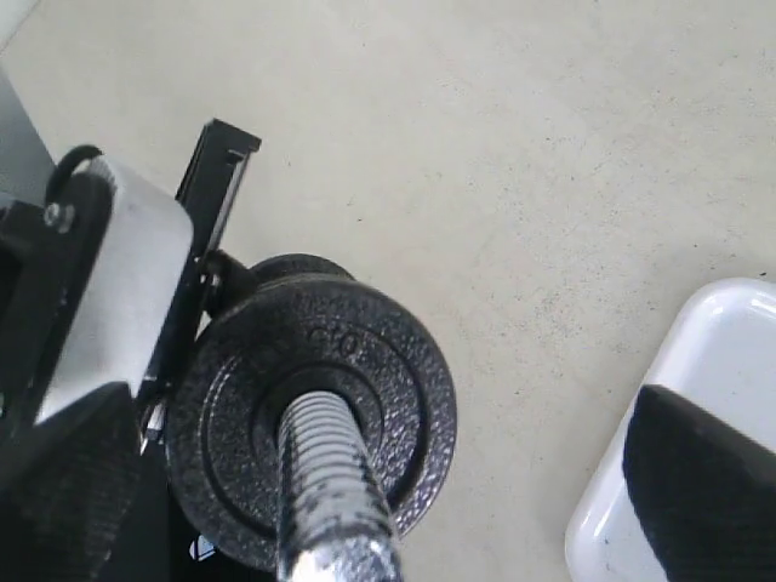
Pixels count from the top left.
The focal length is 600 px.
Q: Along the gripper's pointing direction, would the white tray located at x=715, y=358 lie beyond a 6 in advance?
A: Yes.
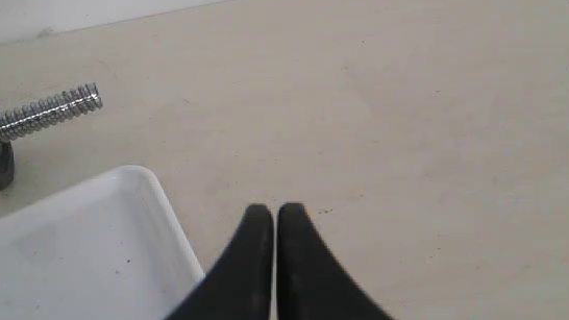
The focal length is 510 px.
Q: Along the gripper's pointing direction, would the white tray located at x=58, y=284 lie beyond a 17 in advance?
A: No.
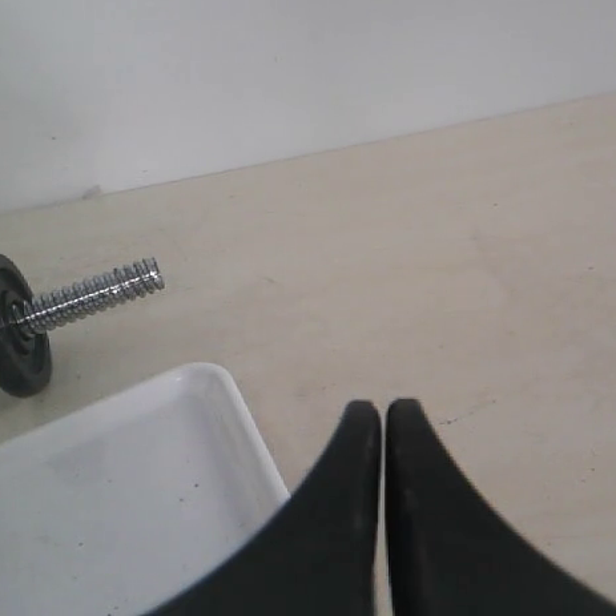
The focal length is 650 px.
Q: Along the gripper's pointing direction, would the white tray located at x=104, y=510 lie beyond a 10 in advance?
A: No.
